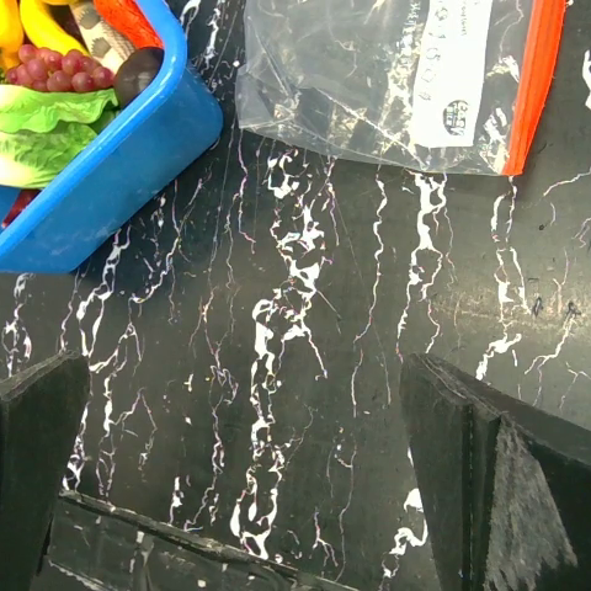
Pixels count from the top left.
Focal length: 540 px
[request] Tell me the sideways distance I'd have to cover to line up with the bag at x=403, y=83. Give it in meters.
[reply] right 0.113 meters
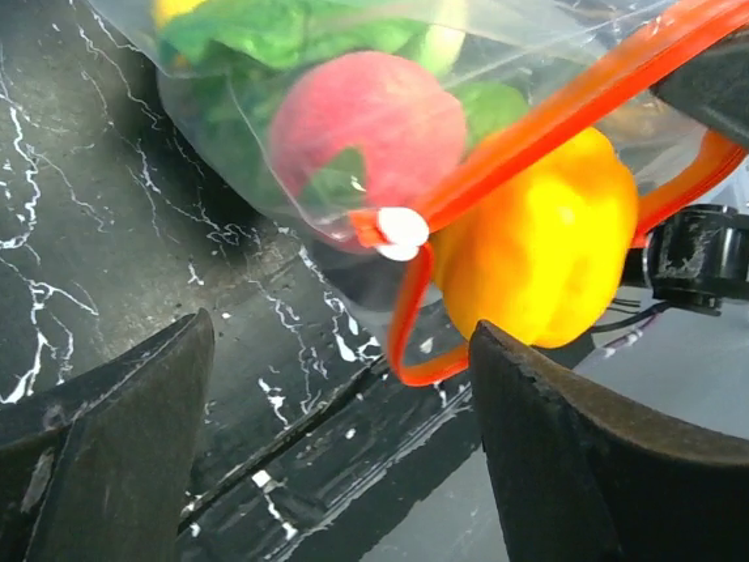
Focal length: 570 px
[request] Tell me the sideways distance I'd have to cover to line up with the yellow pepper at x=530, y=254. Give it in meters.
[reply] right 0.059 meters
